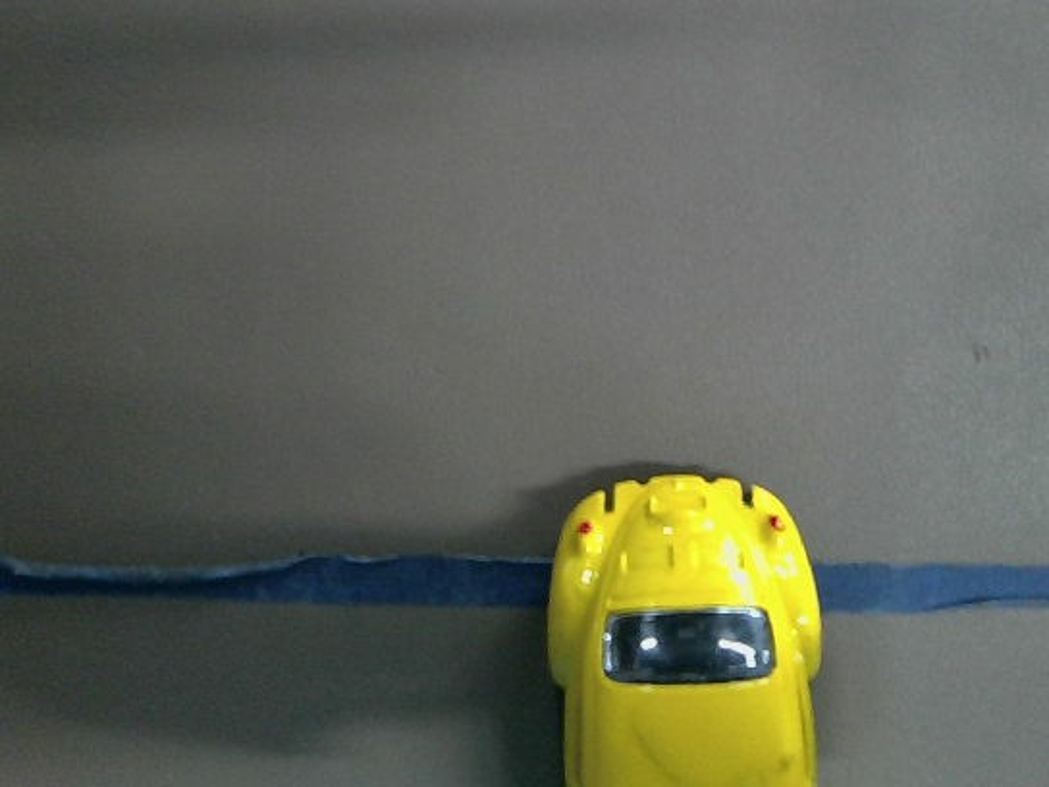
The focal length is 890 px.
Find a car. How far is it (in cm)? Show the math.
Position in the image: (683, 595)
Opposite edges: (548, 630), (822, 630)
Size in the image = 822 − 548 = 274 px
Physical size ≈ 4.5 cm
Depth = focal length × physical size ÷ size in the image = 890 × 4.5 ÷ 274 = 14.6 cm
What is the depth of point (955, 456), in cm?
16.8
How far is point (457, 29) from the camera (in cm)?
16.6
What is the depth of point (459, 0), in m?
0.165
